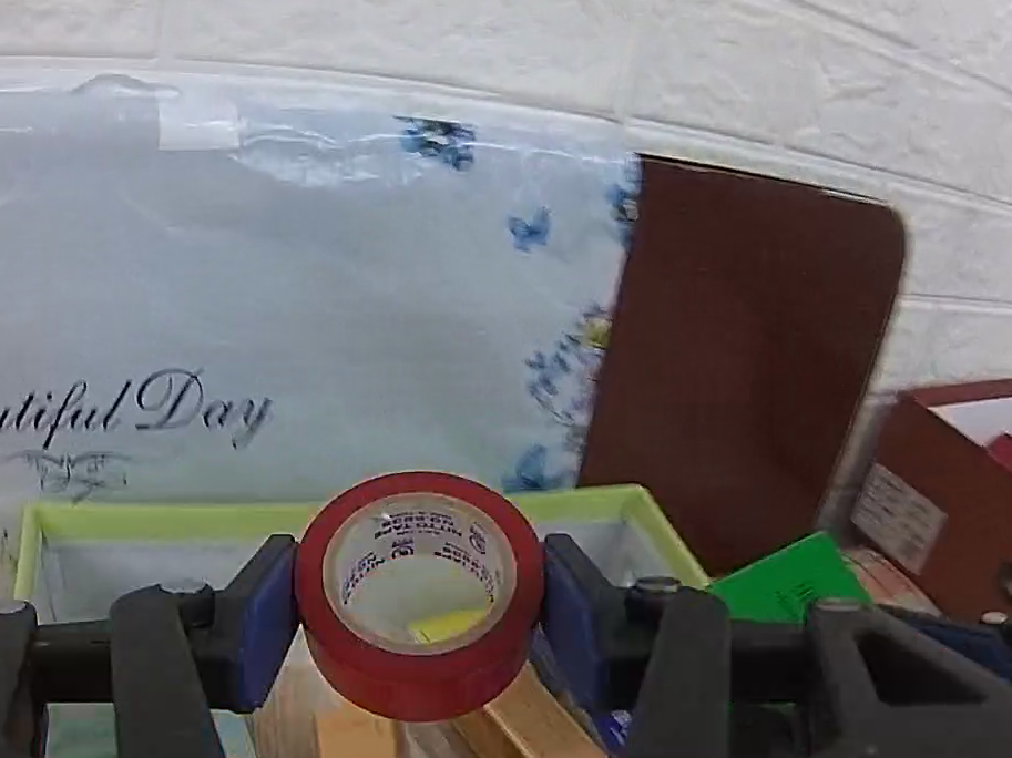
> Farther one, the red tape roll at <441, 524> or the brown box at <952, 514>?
the brown box
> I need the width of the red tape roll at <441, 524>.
about 42 millimetres
